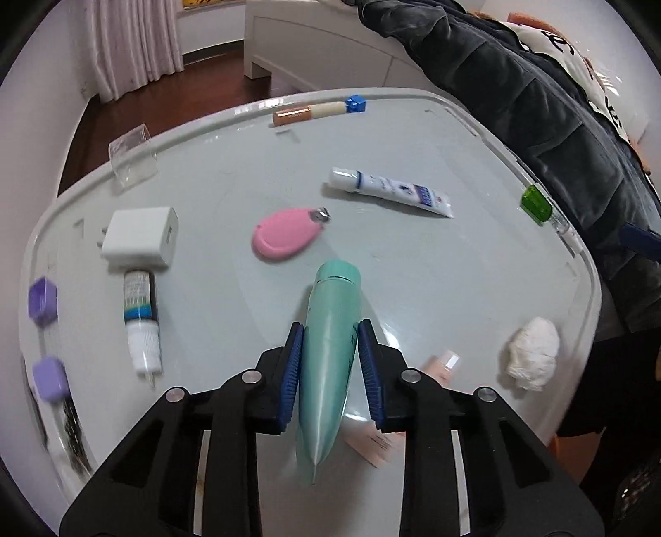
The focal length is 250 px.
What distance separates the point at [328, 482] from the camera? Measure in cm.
10.6 centimeters from the camera.
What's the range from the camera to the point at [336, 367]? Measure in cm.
The camera is 10.0 centimeters from the point at [336, 367].
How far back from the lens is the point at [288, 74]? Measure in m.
That's 0.755 meters.
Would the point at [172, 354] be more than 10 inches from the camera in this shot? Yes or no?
No.
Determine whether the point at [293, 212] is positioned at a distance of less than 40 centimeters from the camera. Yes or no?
Yes.
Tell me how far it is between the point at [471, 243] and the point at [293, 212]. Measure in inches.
Straight line: 6.1 inches.
